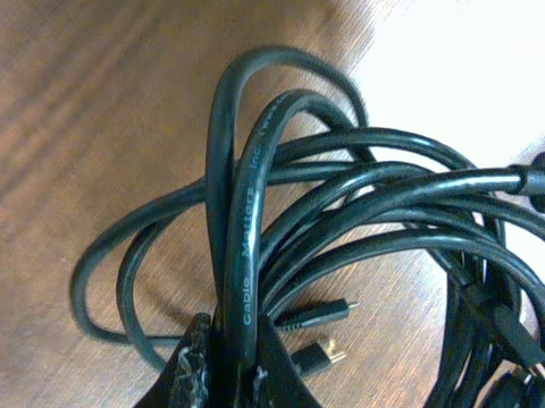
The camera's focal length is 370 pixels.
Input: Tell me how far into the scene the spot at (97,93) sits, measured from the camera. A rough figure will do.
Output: Approximately 18 cm.
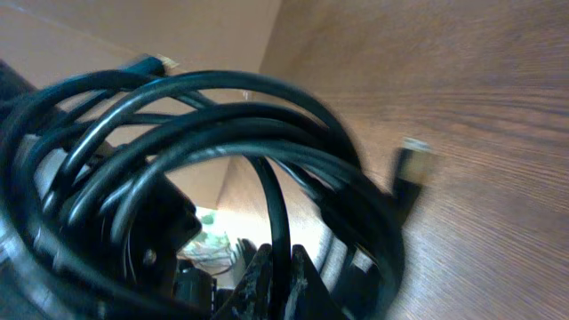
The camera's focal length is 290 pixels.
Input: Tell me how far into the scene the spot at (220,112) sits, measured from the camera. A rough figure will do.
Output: Approximately 9 cm.
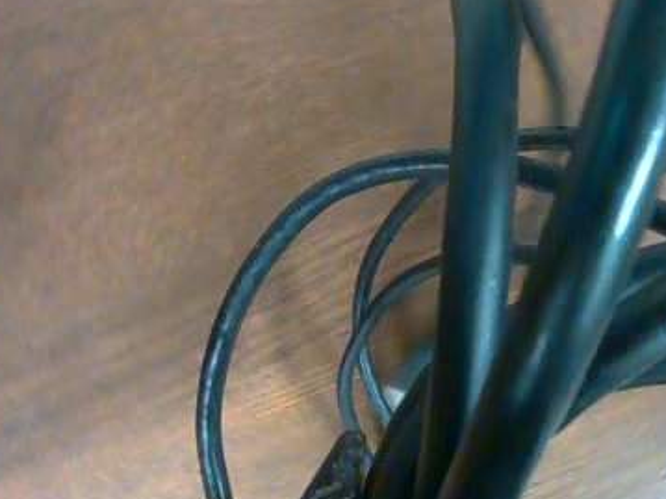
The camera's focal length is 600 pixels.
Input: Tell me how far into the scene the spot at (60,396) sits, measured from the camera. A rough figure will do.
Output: Approximately 26 cm.
